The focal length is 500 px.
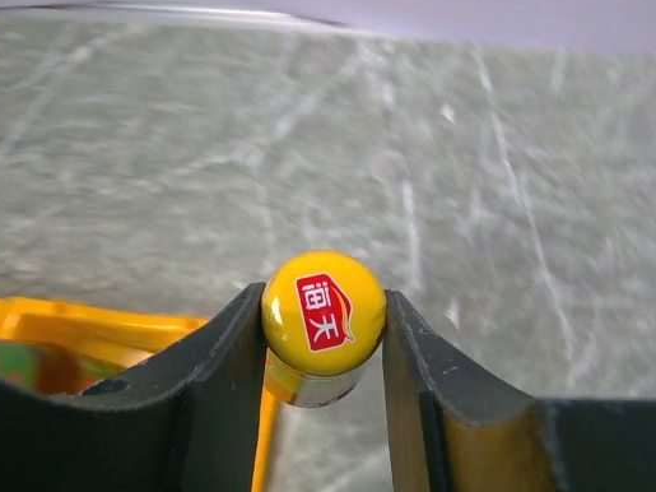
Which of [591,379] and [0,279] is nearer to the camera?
[591,379]

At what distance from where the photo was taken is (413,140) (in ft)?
1.522

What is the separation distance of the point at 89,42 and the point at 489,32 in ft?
1.335

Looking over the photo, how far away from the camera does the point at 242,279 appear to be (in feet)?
1.371

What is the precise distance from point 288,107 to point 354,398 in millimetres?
273

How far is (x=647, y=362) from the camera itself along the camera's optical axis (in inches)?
15.29

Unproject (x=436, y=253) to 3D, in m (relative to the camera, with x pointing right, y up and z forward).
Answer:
(0.093, -0.006, 0.424)

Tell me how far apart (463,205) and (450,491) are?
0.400 m

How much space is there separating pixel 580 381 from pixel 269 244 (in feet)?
0.903

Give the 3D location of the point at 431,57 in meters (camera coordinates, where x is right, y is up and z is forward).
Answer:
(0.105, 0.191, 0.499)

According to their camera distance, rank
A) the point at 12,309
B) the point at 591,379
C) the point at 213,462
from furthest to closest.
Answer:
the point at 591,379 > the point at 12,309 > the point at 213,462

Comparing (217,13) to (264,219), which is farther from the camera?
(217,13)

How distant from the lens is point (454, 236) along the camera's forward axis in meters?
0.429

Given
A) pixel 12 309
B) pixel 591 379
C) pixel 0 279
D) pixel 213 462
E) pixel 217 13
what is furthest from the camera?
pixel 217 13

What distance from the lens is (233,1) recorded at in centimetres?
50.9

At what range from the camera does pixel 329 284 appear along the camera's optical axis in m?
0.128

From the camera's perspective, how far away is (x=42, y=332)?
343 millimetres

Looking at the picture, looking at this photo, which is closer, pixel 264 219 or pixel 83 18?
pixel 264 219

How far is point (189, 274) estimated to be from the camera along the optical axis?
42.0 cm

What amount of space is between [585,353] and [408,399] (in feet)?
1.216

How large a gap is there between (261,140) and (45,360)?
264 mm

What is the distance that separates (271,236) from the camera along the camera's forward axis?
43.1 cm

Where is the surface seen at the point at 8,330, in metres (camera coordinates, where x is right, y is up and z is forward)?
(-0.205, -0.054, 0.327)
